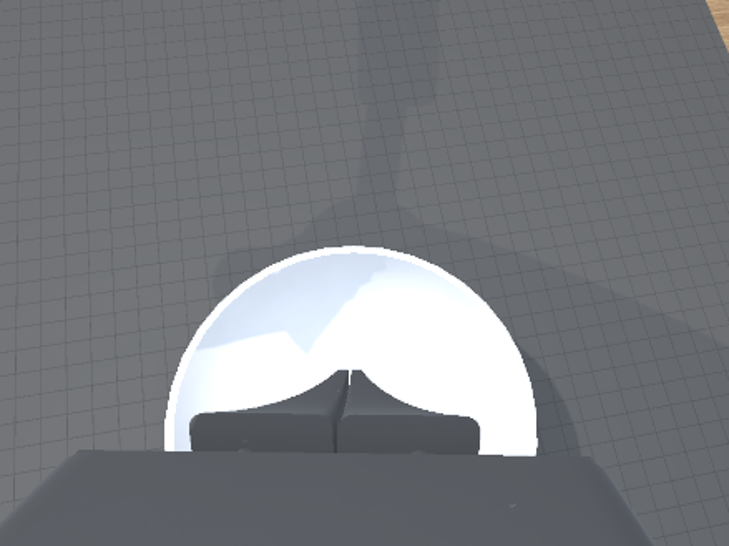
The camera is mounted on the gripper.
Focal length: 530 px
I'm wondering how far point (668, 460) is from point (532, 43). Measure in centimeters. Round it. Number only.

25

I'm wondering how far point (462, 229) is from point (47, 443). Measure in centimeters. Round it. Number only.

23

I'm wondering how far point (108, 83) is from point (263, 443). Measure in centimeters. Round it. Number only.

28

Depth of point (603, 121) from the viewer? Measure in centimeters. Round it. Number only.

31

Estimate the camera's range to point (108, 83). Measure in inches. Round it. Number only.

12

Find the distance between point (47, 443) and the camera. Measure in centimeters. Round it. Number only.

24

